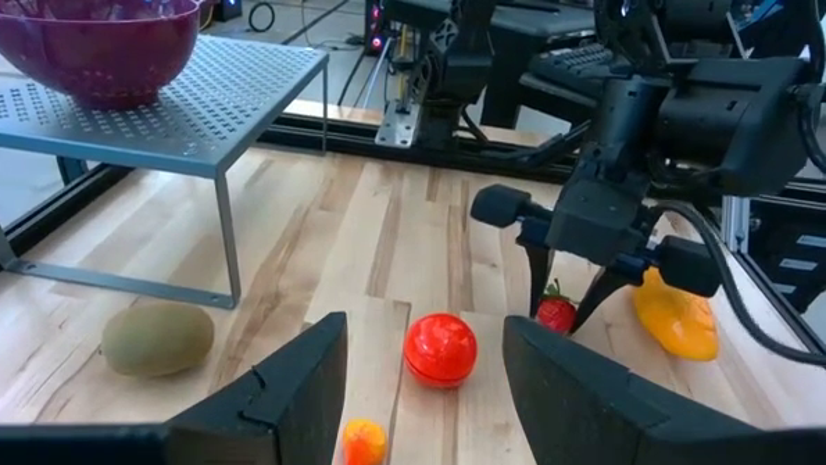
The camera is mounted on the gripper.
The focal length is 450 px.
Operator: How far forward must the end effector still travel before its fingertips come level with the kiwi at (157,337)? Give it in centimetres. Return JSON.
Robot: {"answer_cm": 16.3}
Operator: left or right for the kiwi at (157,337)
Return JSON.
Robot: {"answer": "left"}
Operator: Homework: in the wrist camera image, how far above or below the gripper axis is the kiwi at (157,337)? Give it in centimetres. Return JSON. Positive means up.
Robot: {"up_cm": -9.8}
